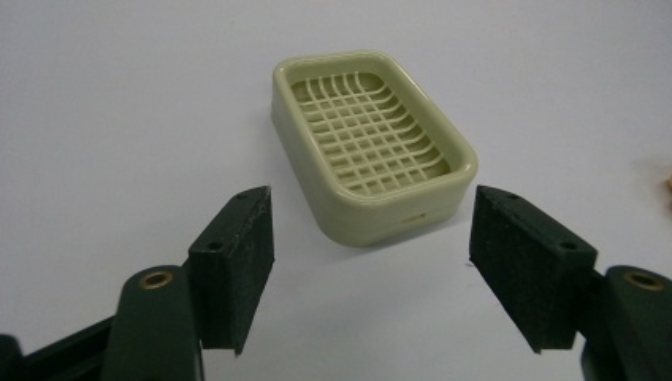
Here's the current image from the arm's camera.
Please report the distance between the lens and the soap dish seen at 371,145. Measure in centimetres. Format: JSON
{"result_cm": 19.7}
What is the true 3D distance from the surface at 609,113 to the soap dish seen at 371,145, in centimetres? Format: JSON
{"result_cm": 22.0}
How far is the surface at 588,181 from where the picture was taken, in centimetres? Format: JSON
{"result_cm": 22.4}
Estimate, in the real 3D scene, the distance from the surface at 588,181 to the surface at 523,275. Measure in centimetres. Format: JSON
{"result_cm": 19.1}
